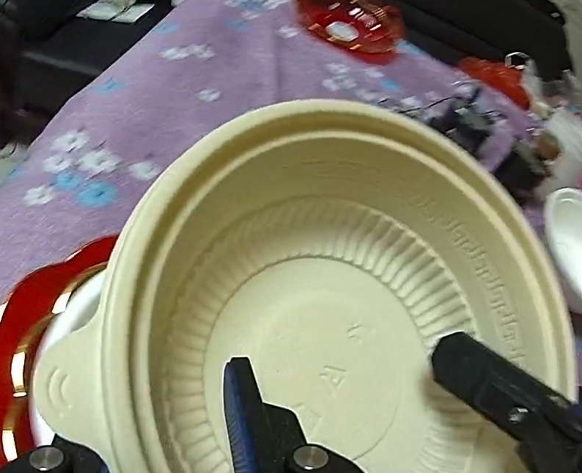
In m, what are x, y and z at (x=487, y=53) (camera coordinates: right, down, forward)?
(0.737, -0.639, 1.415)

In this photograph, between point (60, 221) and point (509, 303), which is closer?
point (509, 303)

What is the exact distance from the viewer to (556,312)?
136mm

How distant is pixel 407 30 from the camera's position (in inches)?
54.42

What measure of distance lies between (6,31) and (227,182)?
118.5cm

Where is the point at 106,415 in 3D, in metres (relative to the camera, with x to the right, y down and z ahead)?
(-0.035, 0.036, 0.078)

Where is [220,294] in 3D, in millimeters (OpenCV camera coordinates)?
(-22, 18, 138)

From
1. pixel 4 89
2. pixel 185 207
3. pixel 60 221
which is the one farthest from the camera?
pixel 4 89

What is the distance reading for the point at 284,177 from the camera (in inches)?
5.47

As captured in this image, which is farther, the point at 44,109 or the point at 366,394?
the point at 44,109

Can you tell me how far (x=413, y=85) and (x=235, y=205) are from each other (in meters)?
0.546

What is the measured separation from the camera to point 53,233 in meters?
0.258

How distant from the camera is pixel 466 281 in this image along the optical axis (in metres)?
0.162

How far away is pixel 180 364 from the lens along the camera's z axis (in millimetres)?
121

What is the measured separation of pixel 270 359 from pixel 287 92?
0.382 metres

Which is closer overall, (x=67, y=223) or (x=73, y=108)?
(x=67, y=223)

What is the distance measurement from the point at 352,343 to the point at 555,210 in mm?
403

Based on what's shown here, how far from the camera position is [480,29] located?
1.377 metres

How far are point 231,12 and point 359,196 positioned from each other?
0.503 m

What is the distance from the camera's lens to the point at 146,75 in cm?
39.8

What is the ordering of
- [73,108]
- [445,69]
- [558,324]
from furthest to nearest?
[445,69] → [73,108] → [558,324]

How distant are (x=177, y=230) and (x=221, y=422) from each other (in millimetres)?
60

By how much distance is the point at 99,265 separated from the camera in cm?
21.7
